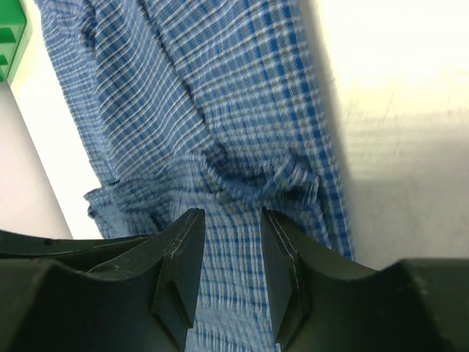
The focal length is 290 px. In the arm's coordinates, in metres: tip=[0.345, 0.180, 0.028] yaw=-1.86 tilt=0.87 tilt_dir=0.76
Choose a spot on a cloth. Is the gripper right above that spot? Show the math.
Cloth: pixel (193, 97)
Spot straight below the gripper: (227, 211)
Gap right in the image ~ -0.031 m
Gap up in the image ~ 0.052 m
Image right, in the arm's axes = (cos(yaw), sin(yaw)) = (cos(-1.86), sin(-1.86)) = (-0.285, -0.958)
Image up, in the arm's axes = (-sin(yaw), cos(yaw)) = (0.958, -0.285)
Move = gap right * image right + gap up * image up = -0.031 * (-0.285, -0.958) + 0.052 * (0.958, -0.285) = (0.059, 0.015) m
New position = tip + move = (0.345, 0.180) + (0.059, 0.015) = (0.404, 0.195) m
Distance to move = sqrt(0.059**2 + 0.015**2) = 0.061 m
Lined up (within 0.02 m)? 0.061 >= 0.02, so no
